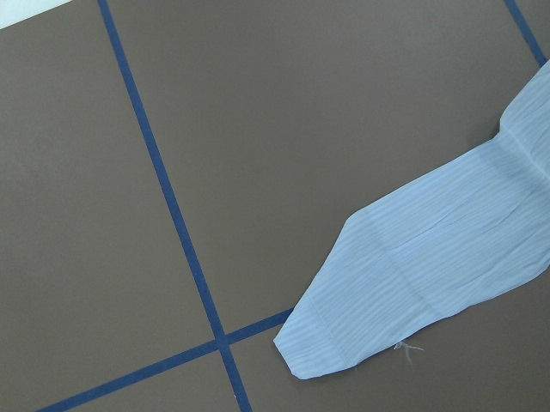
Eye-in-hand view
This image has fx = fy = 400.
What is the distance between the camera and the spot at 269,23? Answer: 42.3 cm
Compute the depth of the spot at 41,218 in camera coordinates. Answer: 40.2 cm
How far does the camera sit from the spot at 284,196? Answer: 39.4 cm
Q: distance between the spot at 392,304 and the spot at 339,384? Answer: 8.8 cm
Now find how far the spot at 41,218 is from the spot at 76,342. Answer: 12.8 cm
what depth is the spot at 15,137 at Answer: 41.6 cm
